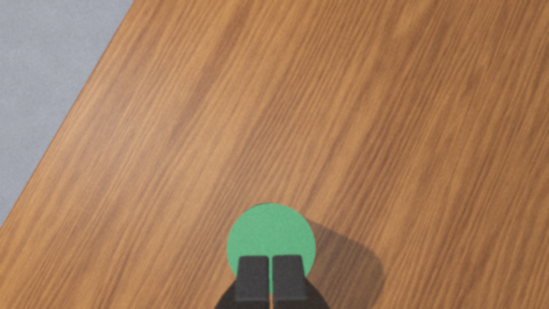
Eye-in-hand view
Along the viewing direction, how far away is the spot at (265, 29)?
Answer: about 0.29 m
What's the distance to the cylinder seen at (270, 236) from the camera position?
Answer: about 0.19 m
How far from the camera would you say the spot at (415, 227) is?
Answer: about 0.28 m
